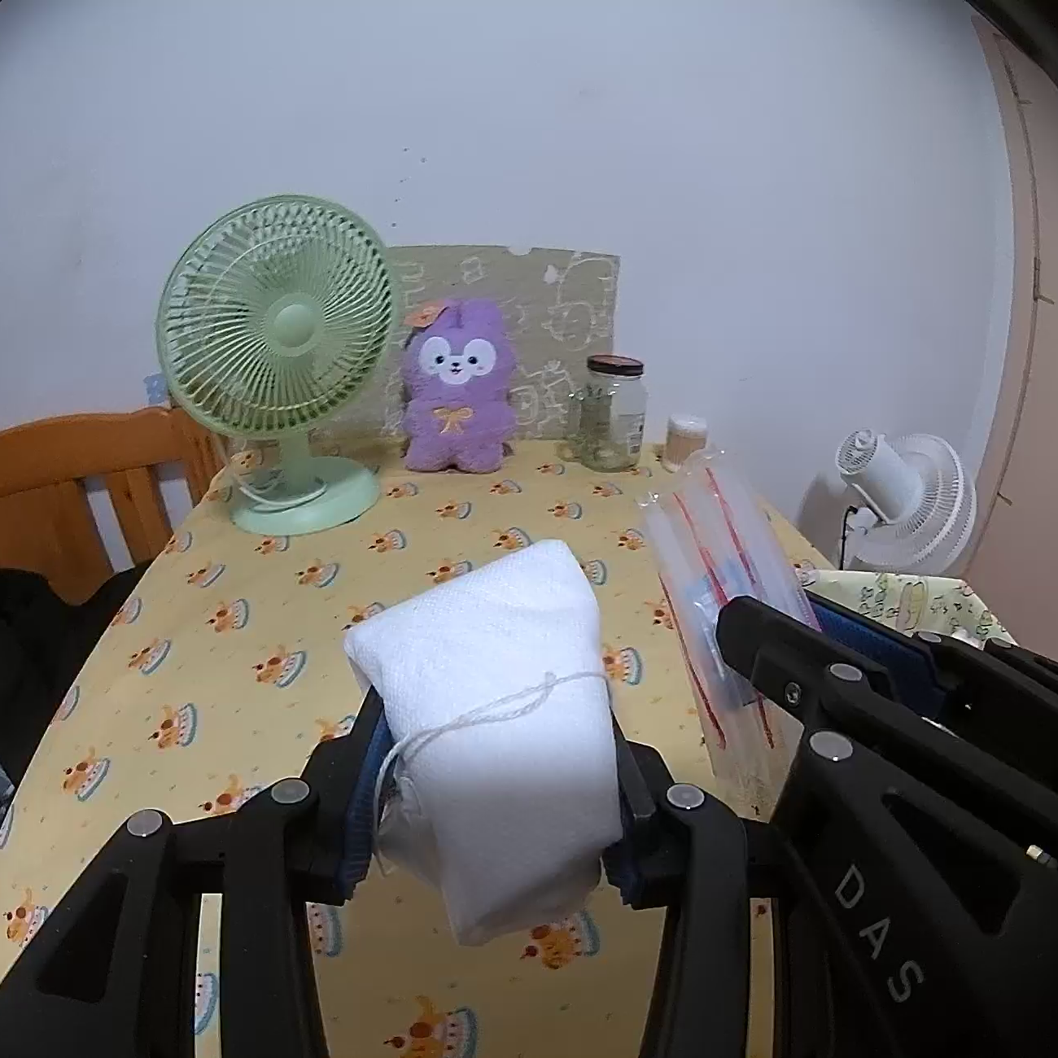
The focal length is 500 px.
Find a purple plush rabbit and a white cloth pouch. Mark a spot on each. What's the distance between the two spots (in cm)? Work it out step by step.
Purple plush rabbit: at (456, 391), depth ~ 56.1 cm
White cloth pouch: at (500, 700), depth ~ 9.3 cm
Gap in the image plane ~ 23.5 cm
Depth gap = 56.1 - 9.3 = 46.8 cm
Straight-line distance = sqrt(gap in the image plane**2 + depth gap**2) = sqrt(23.5**2 + 46.8**2) = 52.4 cm
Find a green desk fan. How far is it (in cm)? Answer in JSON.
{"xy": [282, 360], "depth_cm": 35.4}
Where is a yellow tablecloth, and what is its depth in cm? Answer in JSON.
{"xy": [282, 617], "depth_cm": 37.4}
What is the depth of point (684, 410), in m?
0.705
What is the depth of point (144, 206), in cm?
43.6
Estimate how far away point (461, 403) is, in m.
0.565
